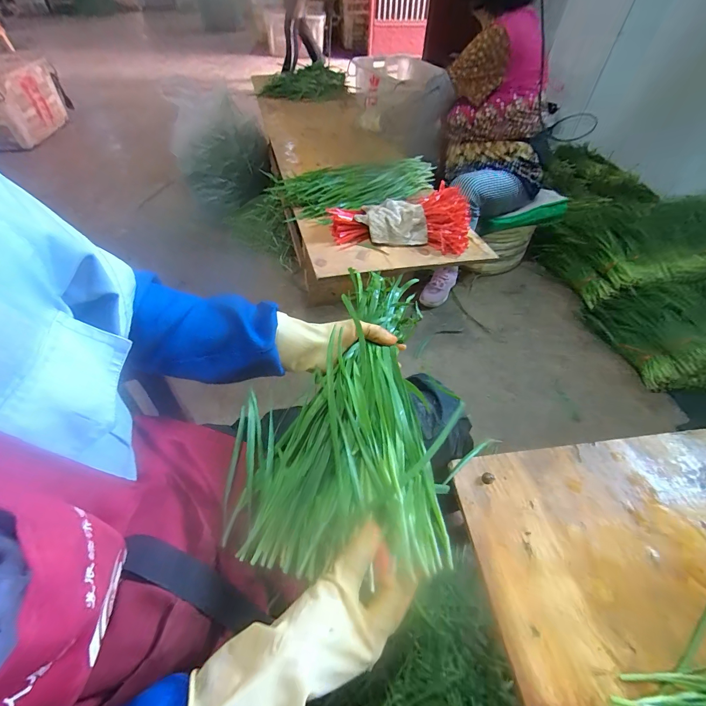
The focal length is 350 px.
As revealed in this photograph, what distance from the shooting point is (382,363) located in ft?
1.397

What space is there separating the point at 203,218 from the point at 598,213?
5.885 feet

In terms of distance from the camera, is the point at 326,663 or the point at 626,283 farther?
the point at 626,283

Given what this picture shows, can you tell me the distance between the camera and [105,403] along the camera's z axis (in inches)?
8.92

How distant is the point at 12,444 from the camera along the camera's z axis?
179 millimetres

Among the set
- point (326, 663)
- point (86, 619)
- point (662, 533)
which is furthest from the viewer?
point (662, 533)

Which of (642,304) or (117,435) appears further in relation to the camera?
(642,304)

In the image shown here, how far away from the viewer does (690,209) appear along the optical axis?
139.9 cm

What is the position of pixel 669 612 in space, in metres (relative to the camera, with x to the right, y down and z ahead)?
(0.315, 0.258, 0.346)

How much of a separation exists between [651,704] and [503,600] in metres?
0.125

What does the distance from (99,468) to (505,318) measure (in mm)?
1336

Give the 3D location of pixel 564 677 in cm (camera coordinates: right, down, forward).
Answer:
(18.9, 28.9, 30.9)

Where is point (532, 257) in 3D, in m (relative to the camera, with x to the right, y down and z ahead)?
(0.779, -0.415, 1.505)

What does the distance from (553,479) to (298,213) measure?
857mm

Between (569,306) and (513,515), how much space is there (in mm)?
1199

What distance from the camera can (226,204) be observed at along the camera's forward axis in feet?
5.479

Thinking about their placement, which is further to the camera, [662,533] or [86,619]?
[662,533]

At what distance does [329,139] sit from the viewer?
1.196 metres

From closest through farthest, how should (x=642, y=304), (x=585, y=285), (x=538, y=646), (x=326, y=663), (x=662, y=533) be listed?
1. (x=326, y=663)
2. (x=538, y=646)
3. (x=662, y=533)
4. (x=642, y=304)
5. (x=585, y=285)

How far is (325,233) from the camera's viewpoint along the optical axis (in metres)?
0.896

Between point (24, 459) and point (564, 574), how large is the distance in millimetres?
471

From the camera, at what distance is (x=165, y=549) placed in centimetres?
32.0

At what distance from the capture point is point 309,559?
1.075 ft
